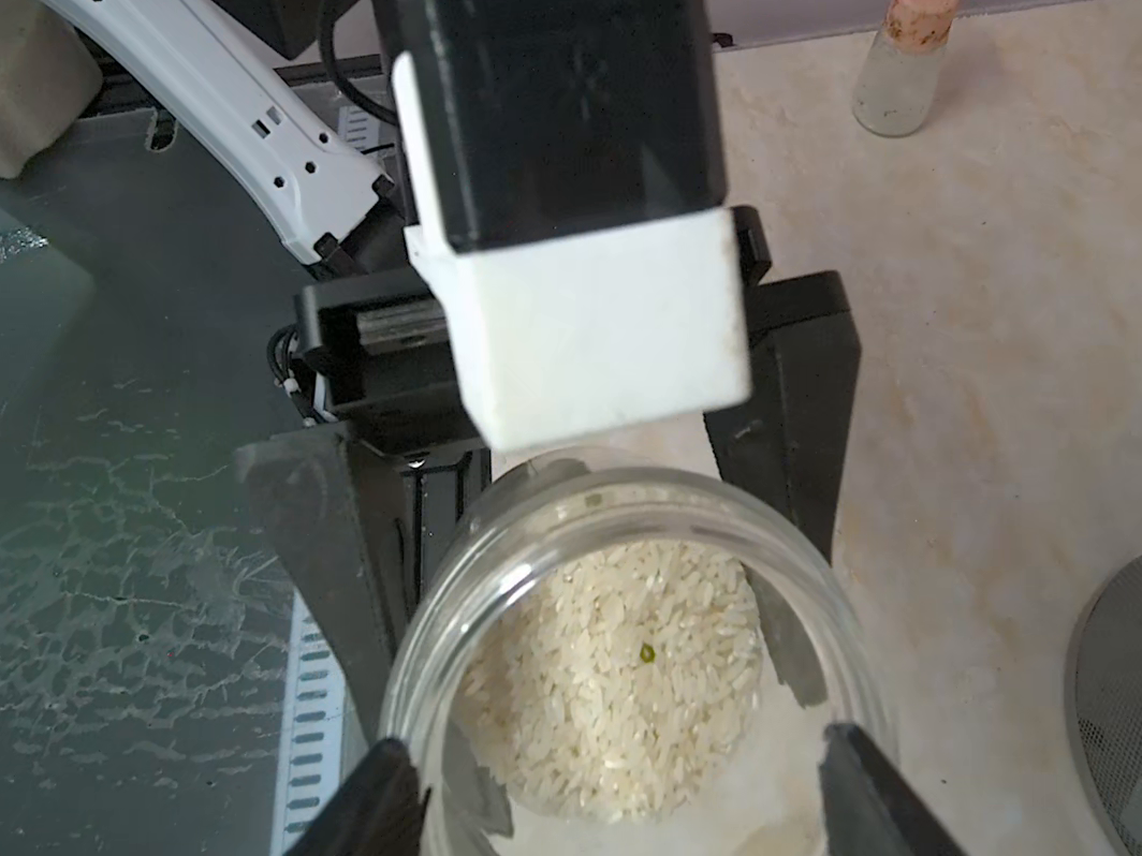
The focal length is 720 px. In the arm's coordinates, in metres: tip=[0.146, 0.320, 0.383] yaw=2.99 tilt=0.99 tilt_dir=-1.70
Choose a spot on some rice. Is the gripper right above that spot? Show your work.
Rice: at (655, 667)
Going straight down, the gripper lands at: (644, 809)
Gap right in the image ~ 0.005 m
Gap up in the image ~ 0.021 m
Image right, in the arm's axes = (cos(yaw), sin(yaw)) = (cos(2.99), sin(2.99)) = (-0.989, 0.151)
Image up, in the arm's axes = (-sin(yaw), cos(yaw)) = (-0.151, -0.989)
Move = gap right * image right + gap up * image up = 0.005 * (-0.989, 0.151) + 0.021 * (-0.151, -0.989) = (-0.008, -0.020) m
Goal = tip + move = (0.146, 0.320) + (-0.008, -0.020) = (0.138, 0.300) m
Length of the move = sqrt((-0.008)**2 + (-0.020)**2) = 0.022 m
Lined up (within 0.02 m)? 0.022 >= 0.02, so no
